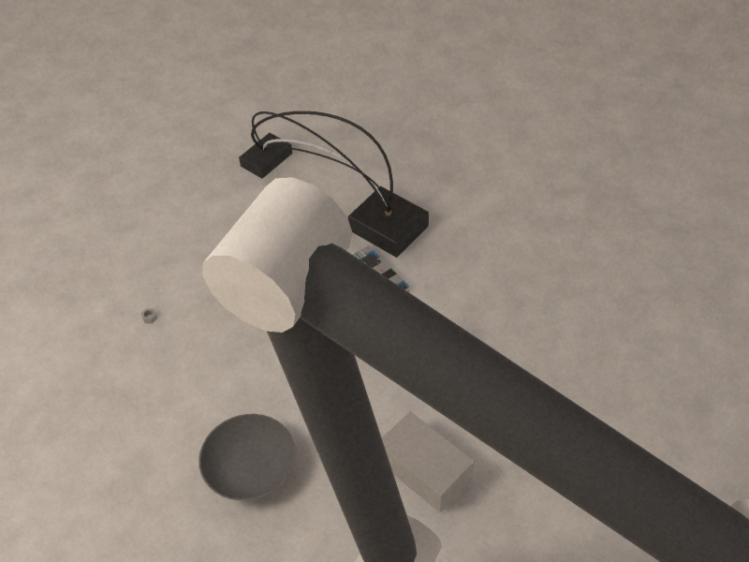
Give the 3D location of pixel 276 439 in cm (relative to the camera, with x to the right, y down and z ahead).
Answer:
(-16.7, 27.0, 157.9)

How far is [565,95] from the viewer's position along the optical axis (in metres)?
2.153

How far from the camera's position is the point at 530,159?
79.54 inches

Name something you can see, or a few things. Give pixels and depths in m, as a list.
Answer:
- bowl (247,457): 1.576 m

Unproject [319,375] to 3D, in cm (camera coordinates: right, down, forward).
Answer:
(-5.3, 9.2, 90.3)

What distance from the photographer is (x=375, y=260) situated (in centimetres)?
183.1

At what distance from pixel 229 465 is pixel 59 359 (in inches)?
16.02

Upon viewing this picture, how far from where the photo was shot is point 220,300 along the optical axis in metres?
0.837

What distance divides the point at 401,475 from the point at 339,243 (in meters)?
0.788

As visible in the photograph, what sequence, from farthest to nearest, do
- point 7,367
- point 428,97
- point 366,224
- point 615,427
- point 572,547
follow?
point 428,97, point 366,224, point 7,367, point 615,427, point 572,547

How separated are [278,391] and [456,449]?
35.0 centimetres

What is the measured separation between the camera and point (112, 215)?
1945mm

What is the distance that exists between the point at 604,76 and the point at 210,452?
129.3cm

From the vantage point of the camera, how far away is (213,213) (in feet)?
6.374

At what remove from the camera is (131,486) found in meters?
1.551

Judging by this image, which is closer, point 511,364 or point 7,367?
point 511,364

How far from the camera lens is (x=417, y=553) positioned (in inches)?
48.16

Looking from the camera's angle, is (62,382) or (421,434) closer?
(421,434)
